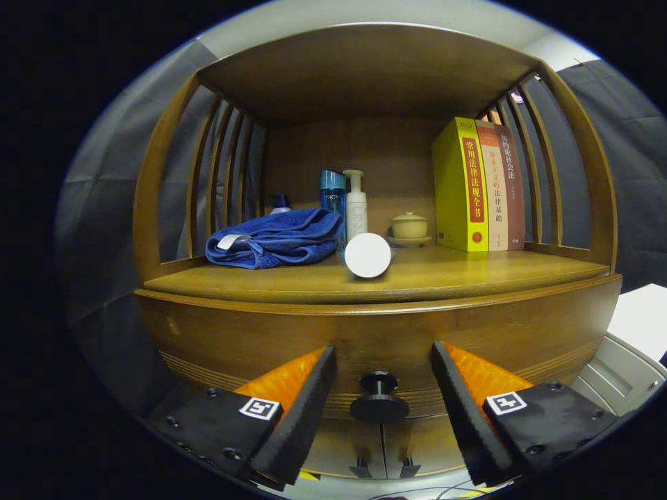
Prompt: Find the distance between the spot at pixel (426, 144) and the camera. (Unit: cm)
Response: 46.0 cm

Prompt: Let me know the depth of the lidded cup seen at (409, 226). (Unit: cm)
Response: 43.3 cm

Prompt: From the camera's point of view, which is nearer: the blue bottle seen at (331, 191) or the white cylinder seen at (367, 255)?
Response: The white cylinder

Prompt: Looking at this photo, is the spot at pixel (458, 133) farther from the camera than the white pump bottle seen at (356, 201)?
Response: No

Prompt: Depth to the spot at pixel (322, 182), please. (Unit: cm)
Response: 47.3 cm

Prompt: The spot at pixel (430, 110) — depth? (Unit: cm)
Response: 38.3 cm

